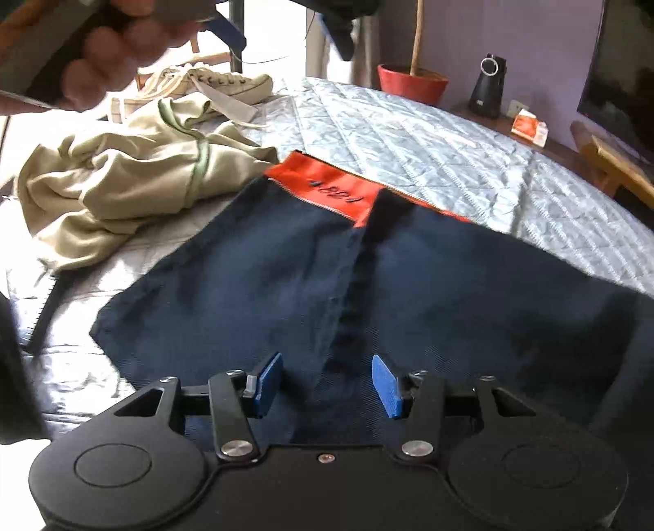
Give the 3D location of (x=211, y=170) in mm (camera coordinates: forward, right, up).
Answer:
(246, -105, 103)

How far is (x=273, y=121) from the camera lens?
39.0cm

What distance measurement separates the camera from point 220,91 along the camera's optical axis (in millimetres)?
395

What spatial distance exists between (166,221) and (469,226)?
257 millimetres

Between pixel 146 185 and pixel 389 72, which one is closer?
pixel 146 185

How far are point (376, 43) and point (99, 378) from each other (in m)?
1.309

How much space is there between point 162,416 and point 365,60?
125.8 centimetres

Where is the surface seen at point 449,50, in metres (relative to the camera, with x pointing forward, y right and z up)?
(0.941, 0.514, 1.009)

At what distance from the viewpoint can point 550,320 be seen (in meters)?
0.171

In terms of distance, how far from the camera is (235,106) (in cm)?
38.8

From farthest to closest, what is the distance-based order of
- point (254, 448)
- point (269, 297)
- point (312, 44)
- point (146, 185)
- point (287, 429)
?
1. point (312, 44)
2. point (146, 185)
3. point (269, 297)
4. point (287, 429)
5. point (254, 448)

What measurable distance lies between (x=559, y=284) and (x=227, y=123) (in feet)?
1.131

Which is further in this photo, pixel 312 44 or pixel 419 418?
pixel 312 44

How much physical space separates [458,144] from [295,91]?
12.64 inches

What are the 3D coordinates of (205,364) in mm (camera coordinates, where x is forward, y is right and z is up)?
(159, -69, -44)

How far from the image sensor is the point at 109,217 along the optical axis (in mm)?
204

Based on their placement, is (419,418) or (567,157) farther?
(567,157)

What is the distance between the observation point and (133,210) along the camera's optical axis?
214mm

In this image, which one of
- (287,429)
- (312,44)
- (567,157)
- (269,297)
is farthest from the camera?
(312,44)

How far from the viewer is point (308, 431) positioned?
0.443 ft

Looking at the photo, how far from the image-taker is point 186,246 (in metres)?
0.217

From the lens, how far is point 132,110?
32.0 cm

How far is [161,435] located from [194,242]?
0.623 feet
